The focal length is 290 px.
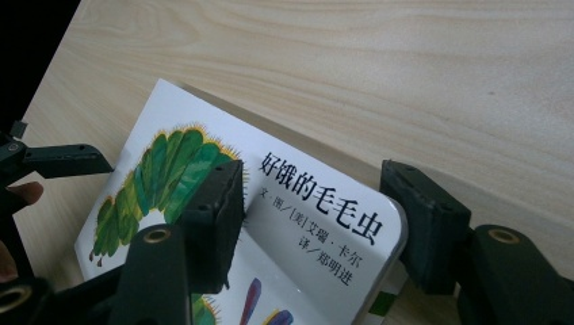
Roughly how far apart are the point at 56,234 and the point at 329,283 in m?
0.274

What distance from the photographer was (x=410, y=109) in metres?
0.118

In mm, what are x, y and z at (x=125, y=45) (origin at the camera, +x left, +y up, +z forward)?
(150, 111, 273)

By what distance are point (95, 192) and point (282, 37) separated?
191mm

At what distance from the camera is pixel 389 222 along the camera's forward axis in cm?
7.5

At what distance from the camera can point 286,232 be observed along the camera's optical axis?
9.4 centimetres

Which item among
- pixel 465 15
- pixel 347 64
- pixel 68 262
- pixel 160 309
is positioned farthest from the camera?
pixel 68 262

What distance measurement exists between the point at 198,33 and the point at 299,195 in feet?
0.565

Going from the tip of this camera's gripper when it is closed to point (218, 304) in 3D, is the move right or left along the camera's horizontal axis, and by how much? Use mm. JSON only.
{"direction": "left", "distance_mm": 34}

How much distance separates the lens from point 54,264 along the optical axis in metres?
0.240

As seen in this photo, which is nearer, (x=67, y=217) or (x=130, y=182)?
(x=130, y=182)

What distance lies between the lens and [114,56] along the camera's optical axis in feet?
0.920

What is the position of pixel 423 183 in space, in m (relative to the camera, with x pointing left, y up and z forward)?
(-0.037, -0.005, 0.079)

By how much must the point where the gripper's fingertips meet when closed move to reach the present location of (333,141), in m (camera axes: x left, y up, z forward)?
(-0.013, 0.018, 0.021)

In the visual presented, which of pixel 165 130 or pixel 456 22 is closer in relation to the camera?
pixel 456 22

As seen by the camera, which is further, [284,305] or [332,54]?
[332,54]

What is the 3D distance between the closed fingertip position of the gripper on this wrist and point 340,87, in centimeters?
5.3

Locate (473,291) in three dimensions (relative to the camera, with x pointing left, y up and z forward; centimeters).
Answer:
(-4.1, -2.8, 6.4)

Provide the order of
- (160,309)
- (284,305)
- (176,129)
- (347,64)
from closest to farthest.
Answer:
(160,309) < (284,305) < (347,64) < (176,129)

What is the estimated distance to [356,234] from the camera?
8.0 centimetres

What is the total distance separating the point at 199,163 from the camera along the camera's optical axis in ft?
0.502

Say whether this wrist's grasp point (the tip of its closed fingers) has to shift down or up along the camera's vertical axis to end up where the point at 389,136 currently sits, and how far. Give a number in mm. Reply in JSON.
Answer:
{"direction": "up", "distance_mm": 19}

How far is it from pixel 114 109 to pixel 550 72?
283 millimetres

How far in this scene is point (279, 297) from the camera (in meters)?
0.090

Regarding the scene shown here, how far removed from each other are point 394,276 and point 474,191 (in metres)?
0.040

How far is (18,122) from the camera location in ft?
1.231
